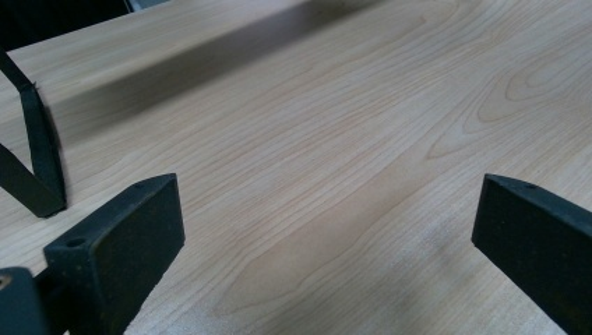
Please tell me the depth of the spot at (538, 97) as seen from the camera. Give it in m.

0.184 meters.

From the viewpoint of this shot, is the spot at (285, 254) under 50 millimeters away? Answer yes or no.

No.

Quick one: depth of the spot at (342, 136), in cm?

17.8 centimeters.

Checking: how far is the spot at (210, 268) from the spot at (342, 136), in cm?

10.1 centimeters.

